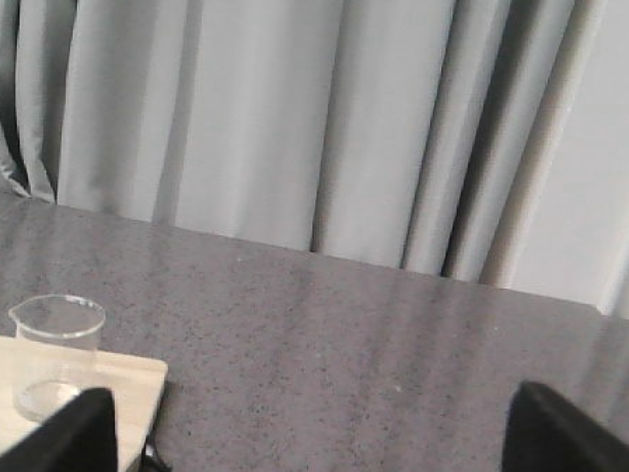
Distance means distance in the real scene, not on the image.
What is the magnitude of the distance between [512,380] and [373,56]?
37.6cm

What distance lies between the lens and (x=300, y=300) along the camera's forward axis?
2.205ft

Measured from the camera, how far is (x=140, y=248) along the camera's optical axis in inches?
28.30

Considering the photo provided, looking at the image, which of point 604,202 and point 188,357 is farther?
point 604,202

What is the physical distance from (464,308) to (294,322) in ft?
0.681

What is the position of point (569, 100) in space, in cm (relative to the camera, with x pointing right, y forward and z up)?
(27.7, 74.7, 14.7)

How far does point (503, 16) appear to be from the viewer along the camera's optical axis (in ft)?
2.355

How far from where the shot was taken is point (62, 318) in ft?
1.353

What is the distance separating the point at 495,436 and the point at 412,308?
211 millimetres

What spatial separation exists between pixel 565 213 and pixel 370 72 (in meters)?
0.276

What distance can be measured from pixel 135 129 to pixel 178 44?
10.8 cm

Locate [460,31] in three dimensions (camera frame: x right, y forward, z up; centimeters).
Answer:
(15.5, 73.2, 21.7)

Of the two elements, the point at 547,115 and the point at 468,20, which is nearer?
the point at 468,20

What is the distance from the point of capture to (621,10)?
28.18 inches

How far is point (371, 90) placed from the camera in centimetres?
76.8

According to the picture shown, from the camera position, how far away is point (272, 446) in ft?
1.473

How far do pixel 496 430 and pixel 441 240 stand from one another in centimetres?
31.8

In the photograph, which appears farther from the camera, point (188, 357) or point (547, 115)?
point (547, 115)

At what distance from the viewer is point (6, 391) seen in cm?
42.1

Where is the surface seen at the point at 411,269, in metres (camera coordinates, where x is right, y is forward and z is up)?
(0.115, 0.815, -0.040)

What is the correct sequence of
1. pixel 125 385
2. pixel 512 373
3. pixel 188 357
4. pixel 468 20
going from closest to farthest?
pixel 125 385 → pixel 188 357 → pixel 512 373 → pixel 468 20

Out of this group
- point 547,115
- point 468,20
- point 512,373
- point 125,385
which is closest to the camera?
point 125,385

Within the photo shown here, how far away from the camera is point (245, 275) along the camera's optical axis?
70.5 cm
